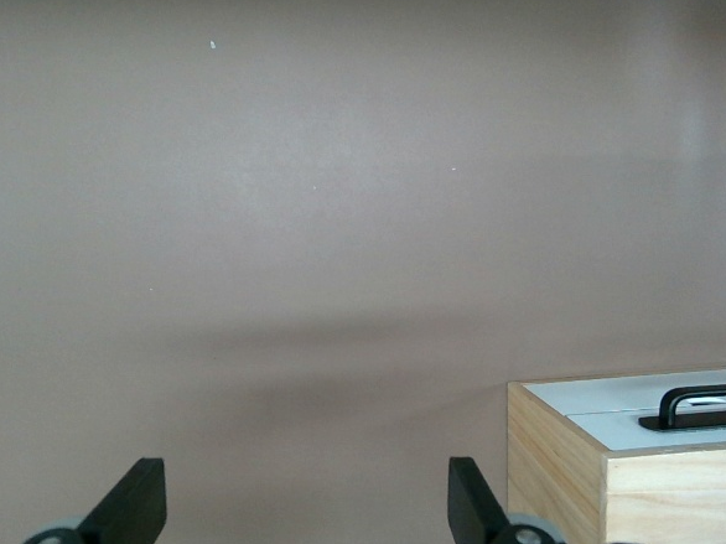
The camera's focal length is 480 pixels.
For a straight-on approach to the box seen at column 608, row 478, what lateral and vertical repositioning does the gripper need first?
Go 9.2 in right and 4.5 in down.
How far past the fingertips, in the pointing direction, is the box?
Roughly 8.6 in ahead of the tips.
